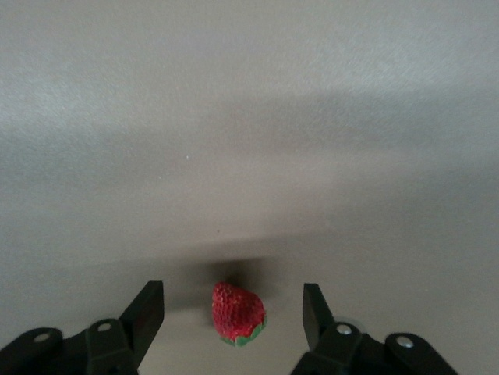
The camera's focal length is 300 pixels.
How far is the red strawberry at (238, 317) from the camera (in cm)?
17.1
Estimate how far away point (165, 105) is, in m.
0.160
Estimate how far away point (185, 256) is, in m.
0.181
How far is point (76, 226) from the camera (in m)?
0.172
